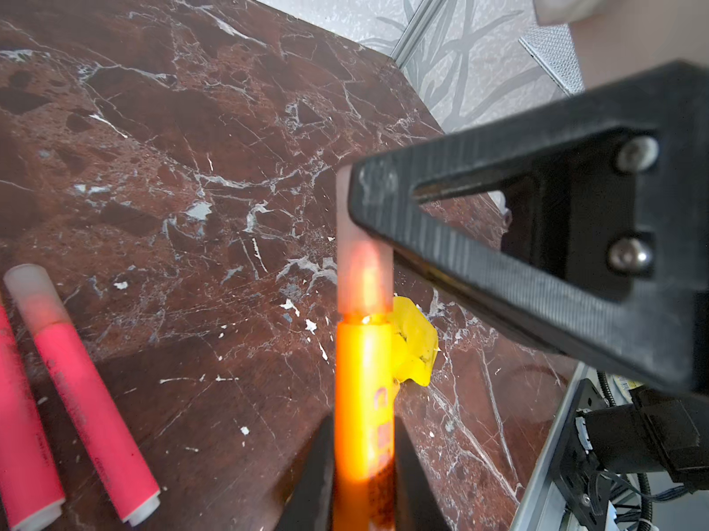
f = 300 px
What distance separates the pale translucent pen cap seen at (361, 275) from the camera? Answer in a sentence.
Its depth is about 2.9 inches.

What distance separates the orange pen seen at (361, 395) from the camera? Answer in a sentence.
Its depth is about 2.7 inches.

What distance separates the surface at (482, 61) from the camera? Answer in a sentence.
Its depth is about 25.4 inches.

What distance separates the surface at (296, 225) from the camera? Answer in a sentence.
Its depth is about 11.5 inches.

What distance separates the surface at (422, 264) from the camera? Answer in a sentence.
Its depth is about 2.8 inches.

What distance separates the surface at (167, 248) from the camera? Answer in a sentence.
Its depth is about 8.5 inches.

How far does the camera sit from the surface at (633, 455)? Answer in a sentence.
I'd estimate 12.2 inches.

